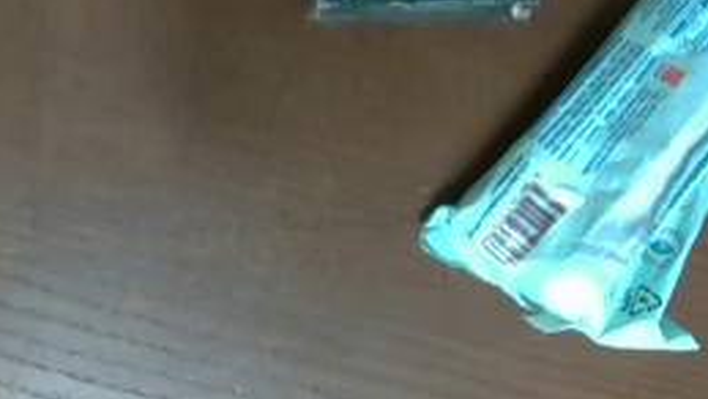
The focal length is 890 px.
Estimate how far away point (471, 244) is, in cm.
25.0
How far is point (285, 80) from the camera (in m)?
0.259
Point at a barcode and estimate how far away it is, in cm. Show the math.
Pixel: (539, 211)
Opposite edges: (498, 261), (549, 193)
Apparent span = √((549 - 498)² + (261 - 193)²) = 85 px
True span ≈ 2.3 cm
Depth = focal length × true span / apparent span = 890 × 2.3 / 85 = 24.1 cm
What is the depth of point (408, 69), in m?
0.264
